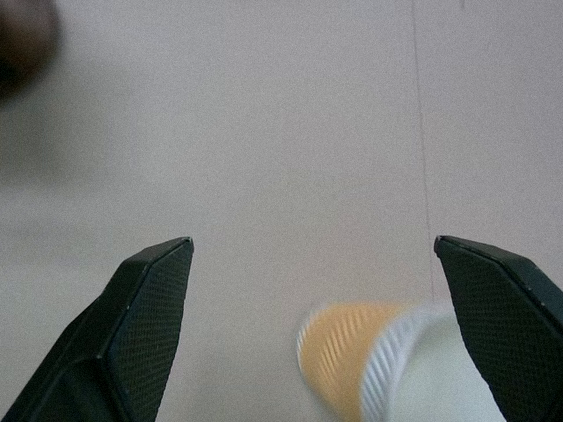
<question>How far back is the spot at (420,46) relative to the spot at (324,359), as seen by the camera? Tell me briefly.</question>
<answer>Close to 10.6 cm.</answer>
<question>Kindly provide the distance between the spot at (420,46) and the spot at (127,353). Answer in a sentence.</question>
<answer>They're about 31.9 cm apart.</answer>
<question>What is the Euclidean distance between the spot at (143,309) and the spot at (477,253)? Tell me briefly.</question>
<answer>Approximately 7.6 cm.</answer>
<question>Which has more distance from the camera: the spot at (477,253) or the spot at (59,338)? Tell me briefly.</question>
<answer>The spot at (477,253).</answer>
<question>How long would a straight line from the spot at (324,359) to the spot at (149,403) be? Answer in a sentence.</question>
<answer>That's roughly 13.3 cm.</answer>
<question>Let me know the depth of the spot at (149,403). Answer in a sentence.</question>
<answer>I'd say 6.9 cm.</answer>
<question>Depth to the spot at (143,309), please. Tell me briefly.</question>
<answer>About 6.8 cm.</answer>
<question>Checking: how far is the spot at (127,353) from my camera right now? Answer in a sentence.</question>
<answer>Its depth is about 6.2 cm.</answer>
